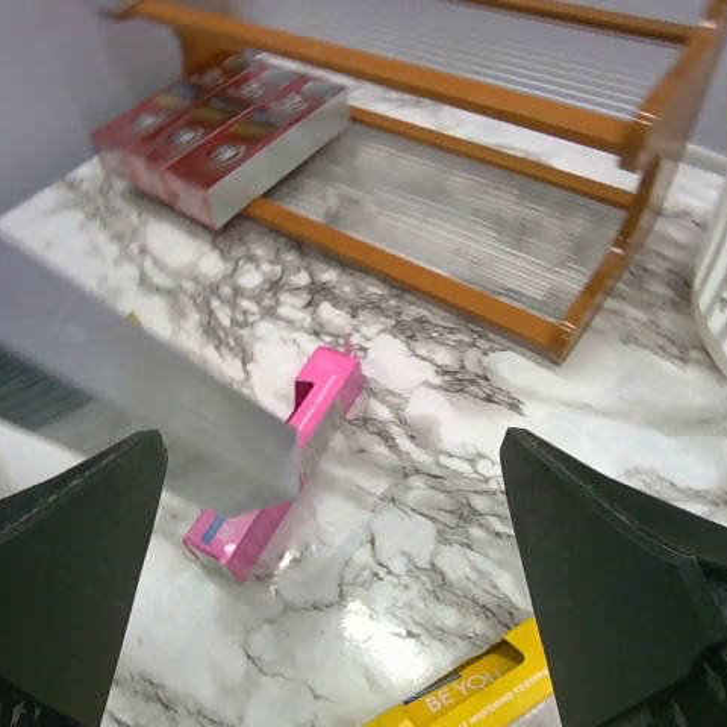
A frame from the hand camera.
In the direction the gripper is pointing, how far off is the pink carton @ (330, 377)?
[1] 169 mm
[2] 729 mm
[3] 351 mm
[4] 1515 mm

1

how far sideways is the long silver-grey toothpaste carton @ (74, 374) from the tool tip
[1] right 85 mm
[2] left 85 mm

2

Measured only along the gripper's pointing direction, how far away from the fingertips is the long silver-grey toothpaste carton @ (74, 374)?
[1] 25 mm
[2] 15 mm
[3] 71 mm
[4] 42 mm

4

